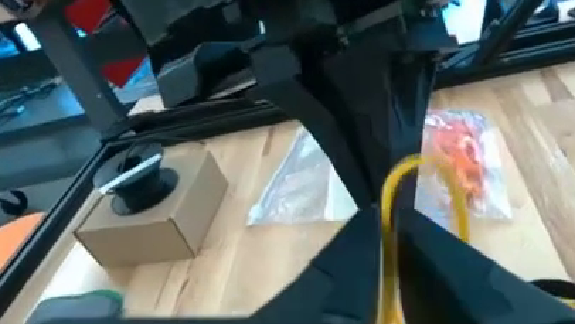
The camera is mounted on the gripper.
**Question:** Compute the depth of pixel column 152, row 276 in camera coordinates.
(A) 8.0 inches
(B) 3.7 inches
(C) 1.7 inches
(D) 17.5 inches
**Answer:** D

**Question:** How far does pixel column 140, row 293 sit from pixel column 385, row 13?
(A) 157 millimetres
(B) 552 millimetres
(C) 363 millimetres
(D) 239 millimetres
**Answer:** C

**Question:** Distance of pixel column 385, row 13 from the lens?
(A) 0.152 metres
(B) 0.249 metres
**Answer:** A

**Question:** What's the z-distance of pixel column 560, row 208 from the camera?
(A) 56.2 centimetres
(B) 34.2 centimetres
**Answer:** B

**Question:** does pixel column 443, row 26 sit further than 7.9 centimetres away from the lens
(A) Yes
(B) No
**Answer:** A

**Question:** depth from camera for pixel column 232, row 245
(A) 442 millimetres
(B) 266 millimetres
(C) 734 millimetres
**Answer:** A

